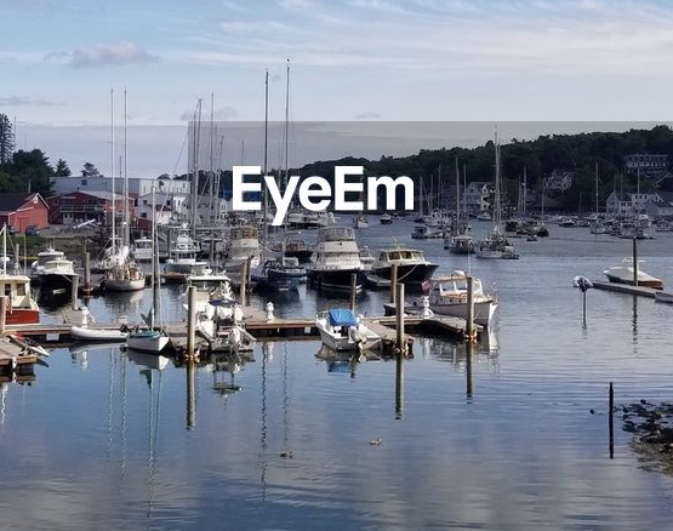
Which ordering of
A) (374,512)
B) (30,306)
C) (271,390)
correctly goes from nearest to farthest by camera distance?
1. (374,512)
2. (271,390)
3. (30,306)

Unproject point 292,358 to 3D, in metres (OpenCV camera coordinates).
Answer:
(-2.03, 4.39, 56.64)

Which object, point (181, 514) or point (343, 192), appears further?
point (343, 192)

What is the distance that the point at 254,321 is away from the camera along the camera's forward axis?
6470cm

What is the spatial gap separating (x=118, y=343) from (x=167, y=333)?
524 cm

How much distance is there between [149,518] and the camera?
28.0 m

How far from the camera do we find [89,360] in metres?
55.3

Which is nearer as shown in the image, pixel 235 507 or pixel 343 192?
pixel 235 507

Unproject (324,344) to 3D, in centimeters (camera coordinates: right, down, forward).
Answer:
(-54, 380, 5712)

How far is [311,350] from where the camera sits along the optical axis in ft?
194

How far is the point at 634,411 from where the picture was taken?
137 ft

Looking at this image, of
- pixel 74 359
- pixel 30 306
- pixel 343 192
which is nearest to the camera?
pixel 74 359

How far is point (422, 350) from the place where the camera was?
58.8 metres

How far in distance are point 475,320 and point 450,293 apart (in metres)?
3.21

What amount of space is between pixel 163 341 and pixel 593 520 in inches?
1239

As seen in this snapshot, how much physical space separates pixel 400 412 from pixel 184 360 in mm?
16276

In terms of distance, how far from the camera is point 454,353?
58171 millimetres

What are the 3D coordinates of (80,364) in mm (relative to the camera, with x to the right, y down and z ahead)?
(-11452, 4397, 54218)

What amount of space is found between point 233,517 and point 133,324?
39.3m

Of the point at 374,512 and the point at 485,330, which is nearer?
the point at 374,512

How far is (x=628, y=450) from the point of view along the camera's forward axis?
34.9 metres

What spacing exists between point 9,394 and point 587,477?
2411 cm

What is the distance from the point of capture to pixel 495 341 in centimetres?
6298
